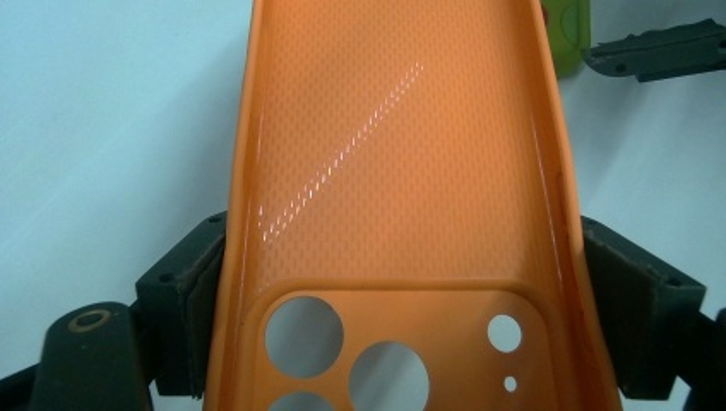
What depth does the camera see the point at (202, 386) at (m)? 0.07 m
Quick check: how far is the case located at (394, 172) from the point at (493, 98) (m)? 0.04 m
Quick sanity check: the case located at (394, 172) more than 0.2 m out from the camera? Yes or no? no
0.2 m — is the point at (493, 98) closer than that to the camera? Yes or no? yes
